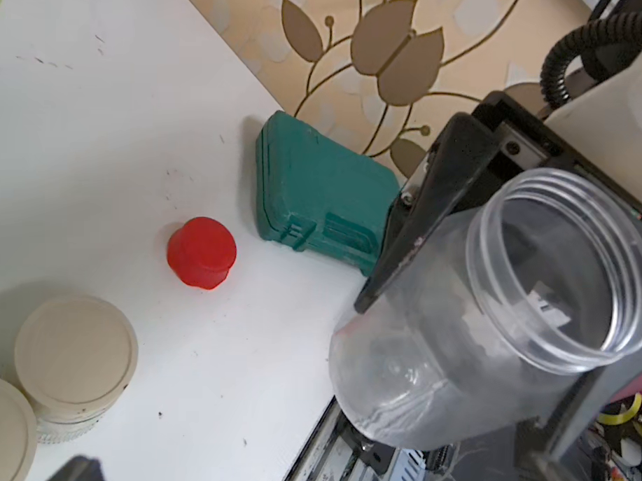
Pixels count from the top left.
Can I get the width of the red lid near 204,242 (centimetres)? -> approx. 6.9 cm
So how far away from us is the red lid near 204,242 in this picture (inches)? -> approx. 19.2 in
